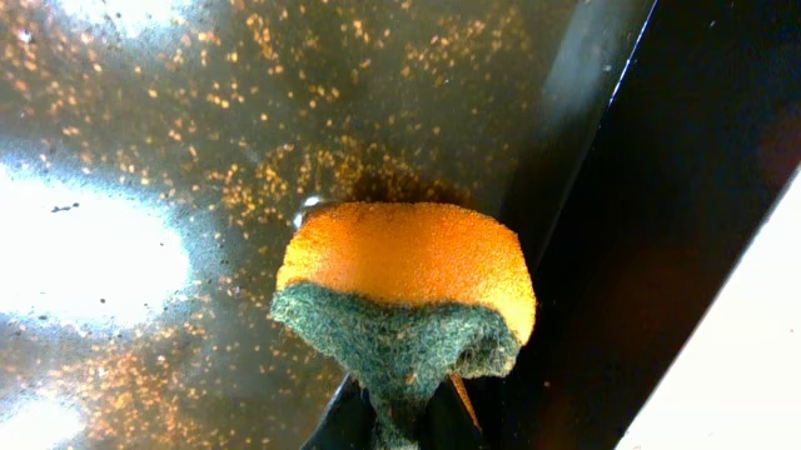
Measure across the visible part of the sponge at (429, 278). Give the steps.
Physical size ≈ 4.3 cm
Opposite edges: (332, 355), (499, 224)
Apparent size = √((499 − 332)² + (355 − 224)²) = 212 px
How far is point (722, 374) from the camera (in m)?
0.153
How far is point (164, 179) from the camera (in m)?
0.082
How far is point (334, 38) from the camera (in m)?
0.078
